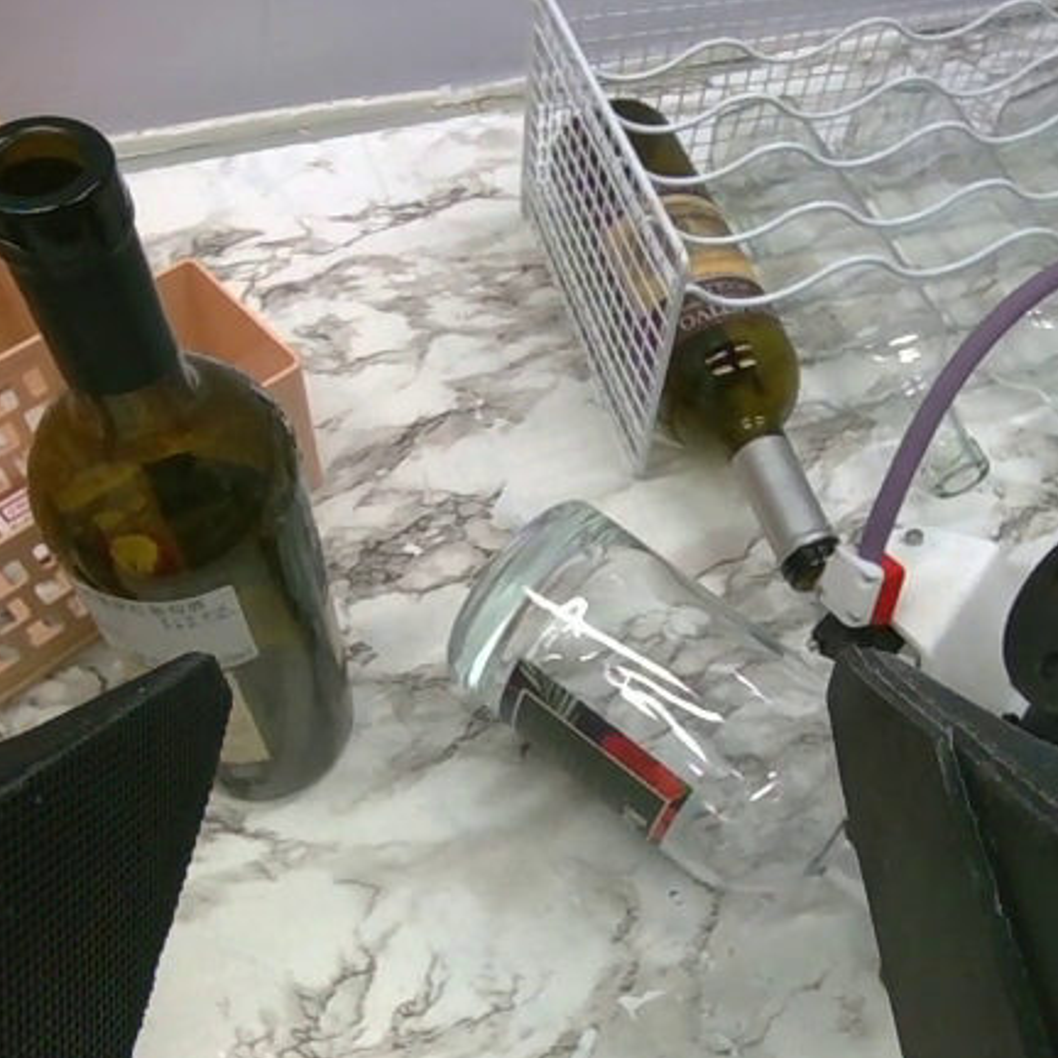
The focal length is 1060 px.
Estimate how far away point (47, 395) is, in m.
0.465
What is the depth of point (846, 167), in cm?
66.2
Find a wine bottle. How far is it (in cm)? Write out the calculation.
Position in the image: (167, 495)
Opposite edges: (38, 526), (260, 391)
Span in the image = √((260 - 38)² + (526 - 391)²) = 260 px
True span ≈ 6.7 cm
Distance = focal length · true span / span in the image = 1060 · 6.7 / 260 = 27.3 cm
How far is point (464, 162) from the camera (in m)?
0.655
